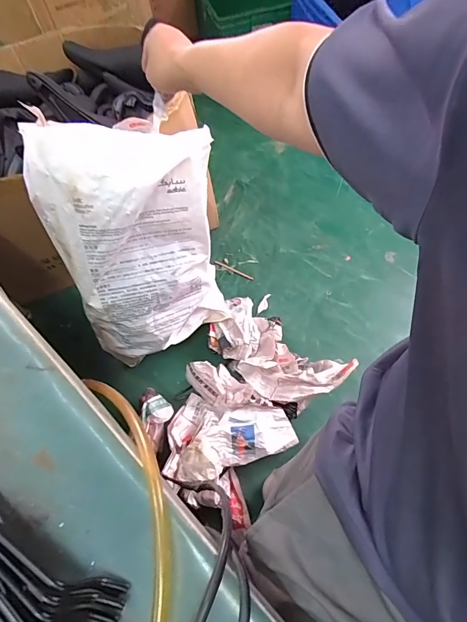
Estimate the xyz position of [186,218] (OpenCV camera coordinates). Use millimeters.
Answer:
(-102, -202, 798)

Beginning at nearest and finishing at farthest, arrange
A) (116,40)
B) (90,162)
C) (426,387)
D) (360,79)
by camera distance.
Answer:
1. (360,79)
2. (426,387)
3. (90,162)
4. (116,40)

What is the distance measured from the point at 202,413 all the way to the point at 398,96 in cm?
98.5

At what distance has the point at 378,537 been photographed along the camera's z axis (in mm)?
355

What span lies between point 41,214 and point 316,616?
0.808 m

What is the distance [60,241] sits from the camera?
2.583 ft

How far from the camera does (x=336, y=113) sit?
0.794 feet

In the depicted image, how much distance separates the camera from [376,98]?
20.6cm

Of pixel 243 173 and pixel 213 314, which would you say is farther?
pixel 243 173

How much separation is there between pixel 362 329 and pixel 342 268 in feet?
0.800

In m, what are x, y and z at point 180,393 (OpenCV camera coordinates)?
(-0.161, 0.249, 1.100)

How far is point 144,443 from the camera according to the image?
358 mm

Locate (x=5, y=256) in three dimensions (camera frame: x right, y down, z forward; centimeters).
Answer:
(-64.8, -15.4, 103.7)

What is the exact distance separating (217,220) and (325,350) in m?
0.623

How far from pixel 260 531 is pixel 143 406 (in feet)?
2.150

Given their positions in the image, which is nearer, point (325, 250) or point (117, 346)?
point (117, 346)

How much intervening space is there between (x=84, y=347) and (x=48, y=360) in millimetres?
807

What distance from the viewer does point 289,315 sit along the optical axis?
1223 mm

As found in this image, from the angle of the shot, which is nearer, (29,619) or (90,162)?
(29,619)

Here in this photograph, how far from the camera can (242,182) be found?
1.476 meters

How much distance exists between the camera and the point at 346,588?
36.4 cm

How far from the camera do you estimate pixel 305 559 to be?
37.9 centimetres

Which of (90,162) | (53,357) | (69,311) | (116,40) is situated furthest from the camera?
(69,311)
